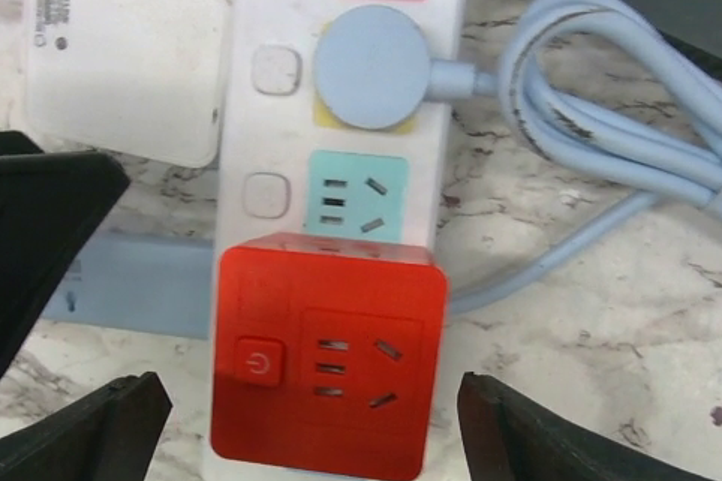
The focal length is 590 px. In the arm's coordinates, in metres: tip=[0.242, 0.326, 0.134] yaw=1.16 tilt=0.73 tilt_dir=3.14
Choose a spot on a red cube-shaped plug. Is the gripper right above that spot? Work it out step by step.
Red cube-shaped plug: at (328, 330)
Going straight down, the gripper lands at: (309, 387)
Offset right in the image ≈ 0.005 m
Offset up in the image ≈ 0.015 m
Image right, in the arm's axes = (cos(yaw), sin(yaw)) = (cos(1.16), sin(1.16)) = (0.399, 0.917)
Image up, in the arm's axes = (-sin(yaw), cos(yaw)) = (-0.917, 0.399)
Move = offset right × image right + offset up × image up = 0.005 × (0.399, 0.917) + 0.015 × (-0.917, 0.399) = (-0.012, 0.011) m
Target = tip + move = (0.242, 0.326) + (-0.012, 0.011) = (0.230, 0.337) m
Length of the move = √((-0.012)² + 0.011²) = 0.016 m
Lined up (within 0.02 m)? 0.016 < 0.02, so yes
